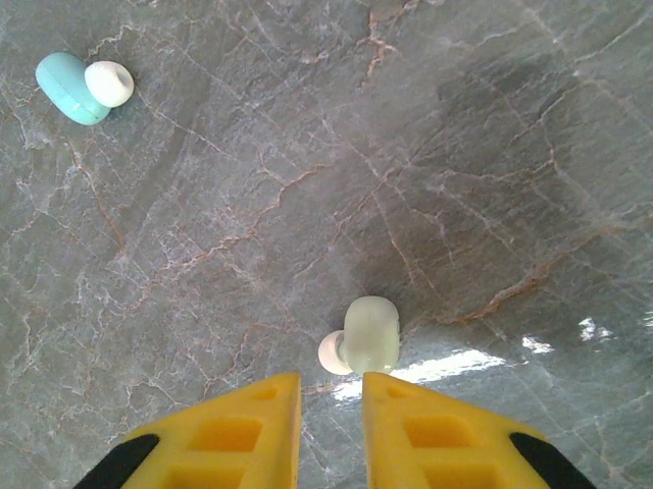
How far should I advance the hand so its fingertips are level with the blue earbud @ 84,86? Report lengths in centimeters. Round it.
5 centimeters.
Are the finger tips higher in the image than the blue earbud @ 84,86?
No.
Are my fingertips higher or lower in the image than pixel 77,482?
Higher.
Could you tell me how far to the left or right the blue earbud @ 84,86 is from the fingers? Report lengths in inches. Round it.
Left: 3 inches.
